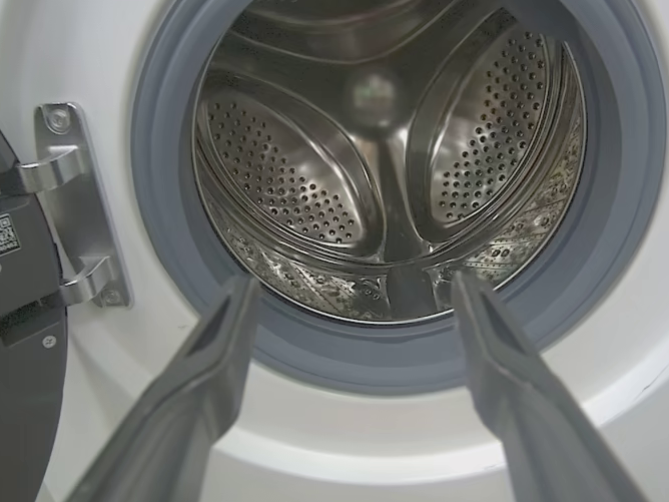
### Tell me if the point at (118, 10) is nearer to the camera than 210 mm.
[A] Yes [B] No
[B] No

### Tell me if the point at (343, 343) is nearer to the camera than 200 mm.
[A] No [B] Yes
[A] No

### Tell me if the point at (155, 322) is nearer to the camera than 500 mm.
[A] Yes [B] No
[A] Yes

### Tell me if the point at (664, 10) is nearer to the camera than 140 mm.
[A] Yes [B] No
[B] No

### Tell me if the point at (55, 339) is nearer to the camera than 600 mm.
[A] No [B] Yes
[B] Yes

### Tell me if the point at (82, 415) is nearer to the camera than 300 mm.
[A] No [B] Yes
[A] No

